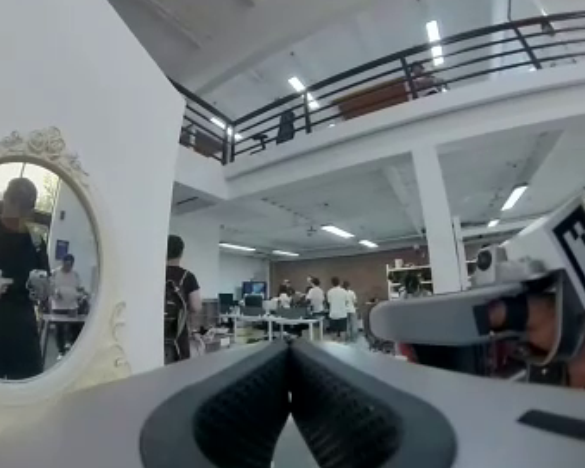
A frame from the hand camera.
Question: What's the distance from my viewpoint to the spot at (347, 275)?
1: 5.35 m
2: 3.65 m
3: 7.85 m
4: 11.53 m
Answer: 1

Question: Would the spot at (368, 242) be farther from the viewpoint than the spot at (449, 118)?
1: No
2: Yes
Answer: 2

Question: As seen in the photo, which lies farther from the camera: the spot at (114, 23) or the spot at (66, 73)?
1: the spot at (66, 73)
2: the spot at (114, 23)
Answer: 2

